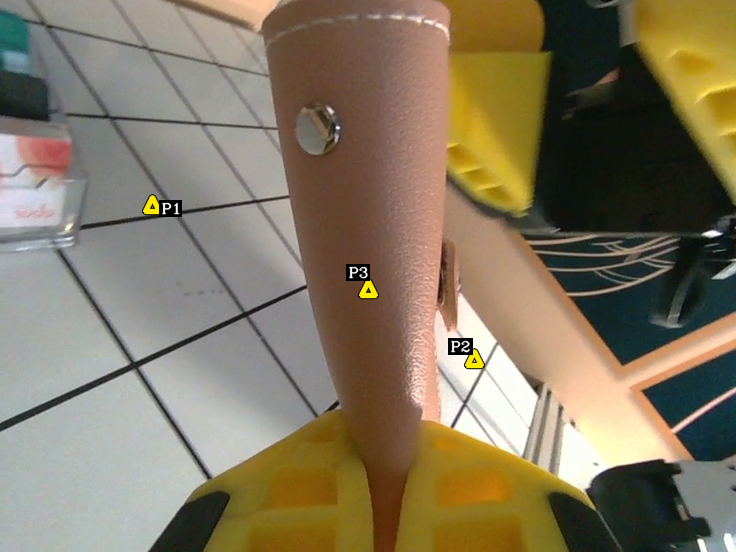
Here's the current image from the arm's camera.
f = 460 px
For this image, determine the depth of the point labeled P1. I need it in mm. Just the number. 353
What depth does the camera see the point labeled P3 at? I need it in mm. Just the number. 64
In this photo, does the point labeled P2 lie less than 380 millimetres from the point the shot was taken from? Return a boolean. False
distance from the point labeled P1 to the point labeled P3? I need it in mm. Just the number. 339
